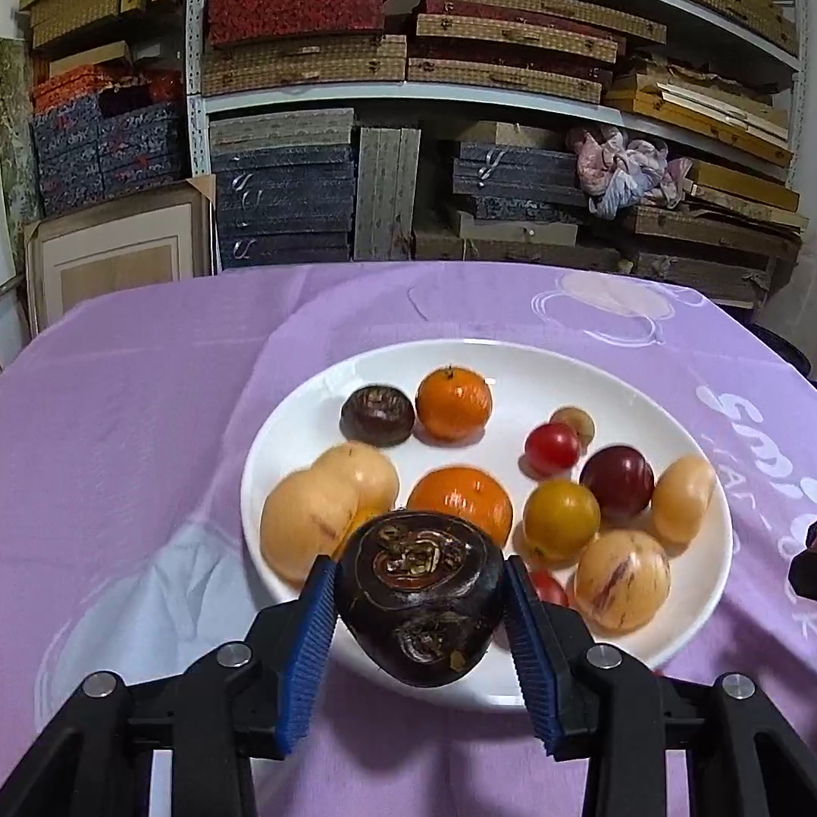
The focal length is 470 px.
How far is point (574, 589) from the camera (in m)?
0.196
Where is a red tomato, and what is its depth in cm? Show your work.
Location: (551, 447)
Edges: (526, 456), (578, 439)
Apparent size = √((578 − 526)² + (456 − 439)²) = 55 px
Physical size ≈ 3.2 cm
Distance = focal length × physical size / apparent size = 470 × 3.2 / 55 = 27.3 cm
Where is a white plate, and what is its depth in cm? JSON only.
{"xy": [533, 382], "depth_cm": 32.3}
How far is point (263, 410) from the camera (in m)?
0.296
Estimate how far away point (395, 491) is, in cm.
22.0
